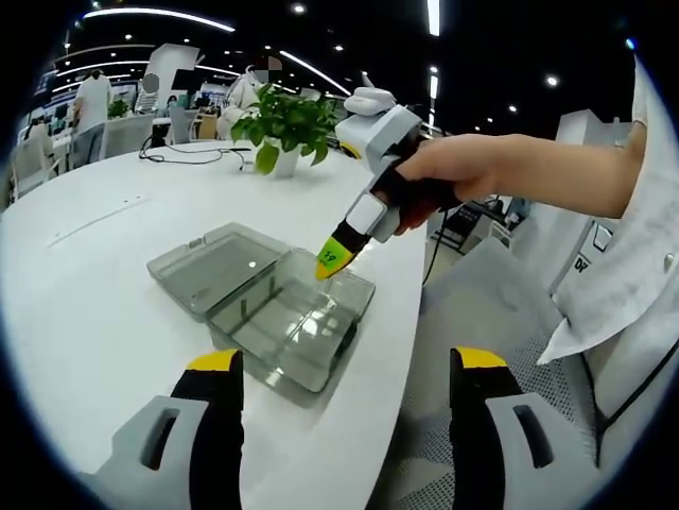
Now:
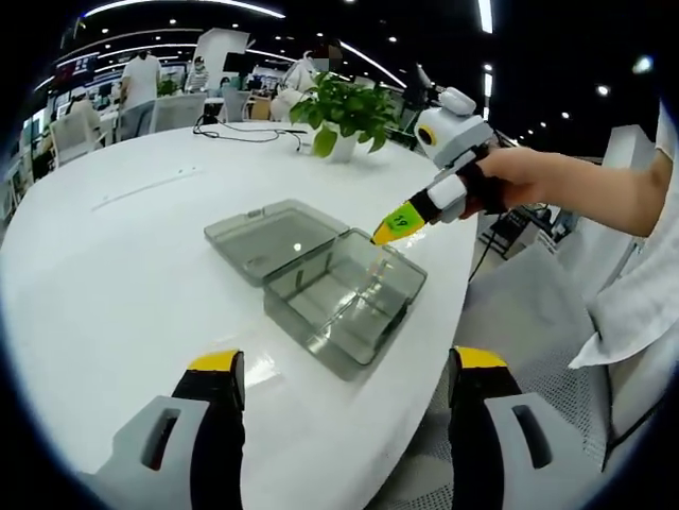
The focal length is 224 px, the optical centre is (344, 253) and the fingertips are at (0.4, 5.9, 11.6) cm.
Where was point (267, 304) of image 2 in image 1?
[215, 339]
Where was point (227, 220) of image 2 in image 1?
[169, 253]
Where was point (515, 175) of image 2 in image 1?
[453, 172]
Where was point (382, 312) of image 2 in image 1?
[334, 331]
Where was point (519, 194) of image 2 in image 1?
[467, 190]
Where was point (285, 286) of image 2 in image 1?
[229, 319]
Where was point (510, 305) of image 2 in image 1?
[469, 304]
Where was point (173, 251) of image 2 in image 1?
[120, 289]
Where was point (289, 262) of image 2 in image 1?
[231, 293]
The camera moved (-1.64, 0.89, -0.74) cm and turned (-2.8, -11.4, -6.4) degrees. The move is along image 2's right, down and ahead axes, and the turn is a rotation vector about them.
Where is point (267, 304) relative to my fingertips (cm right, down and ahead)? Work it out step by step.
Match in image 1: (215, 339)
Lens distortion: too large to triangulate
Estimated depth ≈ 20.1 cm
Right of the camera ≈ -7.3 cm
Down from the camera ≈ 4.8 cm
From the fingertips = (right, down, depth) − fingertips = (-7.3, 4.8, 20.1) − (0.4, 5.9, 11.6) = (-7.7, -1.1, 8.5) cm
Between the fingers? no
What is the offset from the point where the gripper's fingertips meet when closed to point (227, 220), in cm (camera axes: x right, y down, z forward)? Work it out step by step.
Match in image 1: (169, 253)
Lens distortion: too large to triangulate
Estimated depth ≈ 25.6 cm
Right of the camera ≈ -14.9 cm
Down from the camera ≈ -4.3 cm
From the fingertips = (right, down, depth) − fingertips = (-14.9, -4.3, 25.6) − (0.4, 5.9, 11.6) = (-15.3, -10.2, 14.0) cm
Between the fingers? no
